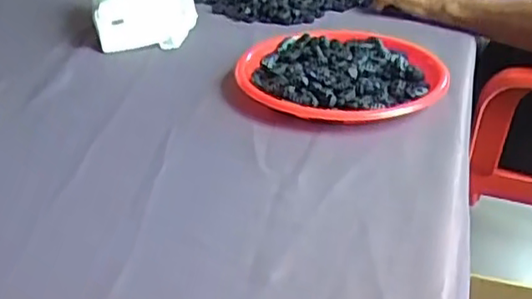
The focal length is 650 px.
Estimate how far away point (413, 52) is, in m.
0.708
